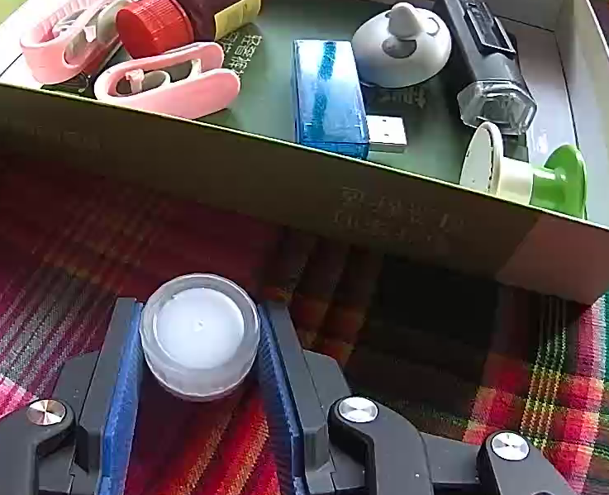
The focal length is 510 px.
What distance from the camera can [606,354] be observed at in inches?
5.20

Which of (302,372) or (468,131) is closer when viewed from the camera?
(302,372)

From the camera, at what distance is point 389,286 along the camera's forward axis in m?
0.142

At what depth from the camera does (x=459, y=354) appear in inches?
5.20

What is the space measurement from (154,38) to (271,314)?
4.25 inches

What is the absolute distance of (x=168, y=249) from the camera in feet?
0.469

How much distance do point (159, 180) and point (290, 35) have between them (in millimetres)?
95

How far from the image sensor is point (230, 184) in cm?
13.7

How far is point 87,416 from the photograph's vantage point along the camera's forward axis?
76 mm

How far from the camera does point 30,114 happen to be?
13.4cm

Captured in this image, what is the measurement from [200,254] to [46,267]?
0.046 metres

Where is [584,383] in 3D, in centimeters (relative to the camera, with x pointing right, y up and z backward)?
(8.2, -4.0, -12.7)

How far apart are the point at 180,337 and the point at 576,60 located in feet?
0.618

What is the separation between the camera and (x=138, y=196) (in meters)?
0.151

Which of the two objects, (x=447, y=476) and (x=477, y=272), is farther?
(x=477, y=272)

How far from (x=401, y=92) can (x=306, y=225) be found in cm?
7.3

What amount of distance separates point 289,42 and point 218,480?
163 mm

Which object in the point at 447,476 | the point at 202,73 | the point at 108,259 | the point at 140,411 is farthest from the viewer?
the point at 202,73

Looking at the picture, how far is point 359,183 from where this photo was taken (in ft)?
0.405

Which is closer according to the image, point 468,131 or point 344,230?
point 344,230

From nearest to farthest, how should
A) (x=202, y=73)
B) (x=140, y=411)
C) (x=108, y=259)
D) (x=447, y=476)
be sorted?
(x=447, y=476) → (x=140, y=411) → (x=108, y=259) → (x=202, y=73)

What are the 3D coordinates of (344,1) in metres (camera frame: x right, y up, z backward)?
(0.022, 0.112, -0.215)

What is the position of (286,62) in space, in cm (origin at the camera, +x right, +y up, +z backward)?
(-0.5, 7.1, -18.8)
